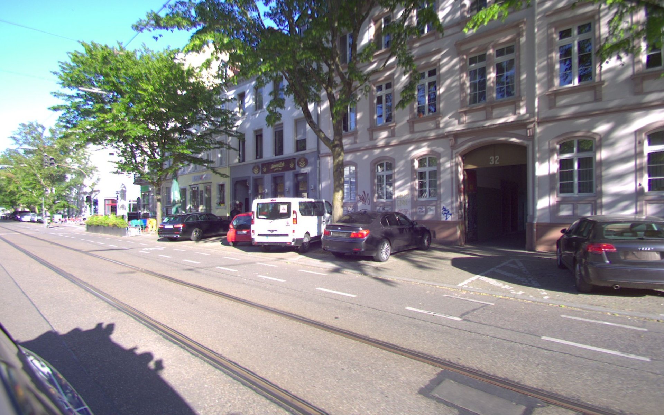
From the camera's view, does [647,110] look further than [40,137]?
No

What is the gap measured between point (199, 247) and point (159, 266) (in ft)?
20.5

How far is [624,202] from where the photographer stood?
34.2 feet

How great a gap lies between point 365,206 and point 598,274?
38.0ft

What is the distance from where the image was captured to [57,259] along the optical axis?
11734 mm

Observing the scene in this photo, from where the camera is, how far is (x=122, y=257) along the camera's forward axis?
39.4 ft

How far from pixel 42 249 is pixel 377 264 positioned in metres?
15.1

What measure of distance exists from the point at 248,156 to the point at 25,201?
5539 centimetres

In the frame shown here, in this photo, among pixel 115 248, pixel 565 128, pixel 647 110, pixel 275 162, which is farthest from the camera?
pixel 275 162

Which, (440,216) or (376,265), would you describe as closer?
(376,265)

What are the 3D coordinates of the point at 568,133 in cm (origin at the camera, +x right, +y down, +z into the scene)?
(796, -234, 1136)

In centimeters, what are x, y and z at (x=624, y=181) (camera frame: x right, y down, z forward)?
(899, -72, 1041)

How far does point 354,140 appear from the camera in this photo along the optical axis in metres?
17.5

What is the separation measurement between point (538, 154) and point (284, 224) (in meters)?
9.08

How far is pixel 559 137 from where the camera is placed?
1151cm

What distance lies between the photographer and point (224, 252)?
1410 cm

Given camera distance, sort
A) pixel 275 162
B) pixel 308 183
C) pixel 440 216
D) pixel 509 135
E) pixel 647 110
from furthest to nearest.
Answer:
pixel 275 162 → pixel 308 183 → pixel 440 216 → pixel 509 135 → pixel 647 110

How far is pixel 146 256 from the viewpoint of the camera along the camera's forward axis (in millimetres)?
12905

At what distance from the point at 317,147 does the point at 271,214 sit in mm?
7910

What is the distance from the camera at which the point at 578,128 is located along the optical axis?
11.2m

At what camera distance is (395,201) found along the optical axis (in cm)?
1592

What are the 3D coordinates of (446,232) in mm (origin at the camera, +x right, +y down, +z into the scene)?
(4918, 1027, 14136)

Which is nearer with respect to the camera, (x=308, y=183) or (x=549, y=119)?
(x=549, y=119)
